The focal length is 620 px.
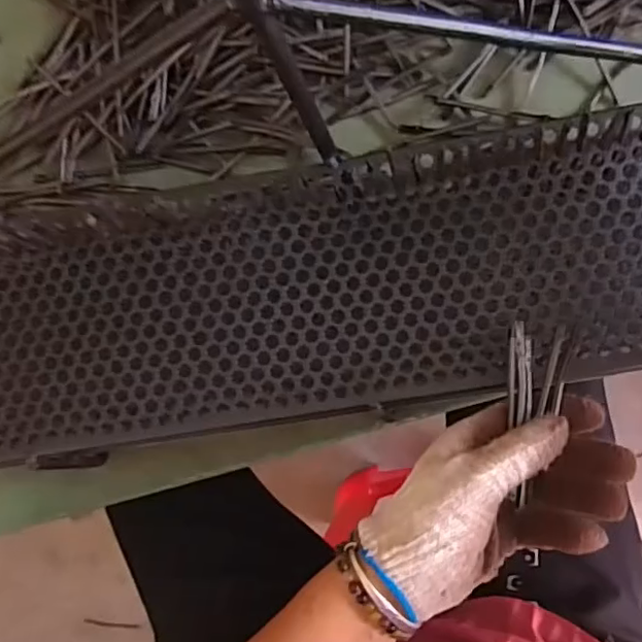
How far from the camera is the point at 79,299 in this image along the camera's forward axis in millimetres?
408

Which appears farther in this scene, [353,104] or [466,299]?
[353,104]

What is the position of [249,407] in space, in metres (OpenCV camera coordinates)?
(-0.040, 0.053, 0.376)

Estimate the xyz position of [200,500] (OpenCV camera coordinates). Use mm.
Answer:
(-117, 180, 621)

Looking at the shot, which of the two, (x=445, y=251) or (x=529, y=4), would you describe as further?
(x=529, y=4)

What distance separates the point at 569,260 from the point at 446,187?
0.082m

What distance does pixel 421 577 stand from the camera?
279 mm

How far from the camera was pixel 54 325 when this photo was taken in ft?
1.350

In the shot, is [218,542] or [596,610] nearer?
[596,610]

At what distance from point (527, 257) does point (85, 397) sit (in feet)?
0.899

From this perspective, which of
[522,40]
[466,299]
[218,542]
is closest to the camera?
[522,40]

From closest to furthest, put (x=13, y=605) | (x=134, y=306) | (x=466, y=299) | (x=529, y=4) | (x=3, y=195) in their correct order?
(x=466, y=299)
(x=134, y=306)
(x=529, y=4)
(x=3, y=195)
(x=13, y=605)

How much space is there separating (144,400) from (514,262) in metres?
0.231

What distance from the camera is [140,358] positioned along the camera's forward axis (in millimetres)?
393

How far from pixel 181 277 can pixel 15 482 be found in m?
0.231

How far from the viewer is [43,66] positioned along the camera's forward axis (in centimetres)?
52.8

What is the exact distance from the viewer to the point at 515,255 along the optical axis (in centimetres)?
35.3

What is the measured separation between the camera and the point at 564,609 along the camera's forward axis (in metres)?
0.405

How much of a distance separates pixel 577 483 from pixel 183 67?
0.389 m

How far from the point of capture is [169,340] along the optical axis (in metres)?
0.391

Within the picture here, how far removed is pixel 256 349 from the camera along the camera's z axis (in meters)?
0.378

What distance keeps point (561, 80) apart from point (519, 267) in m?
0.175

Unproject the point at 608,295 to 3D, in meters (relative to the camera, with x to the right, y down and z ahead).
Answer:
(0.162, -0.015, 0.339)
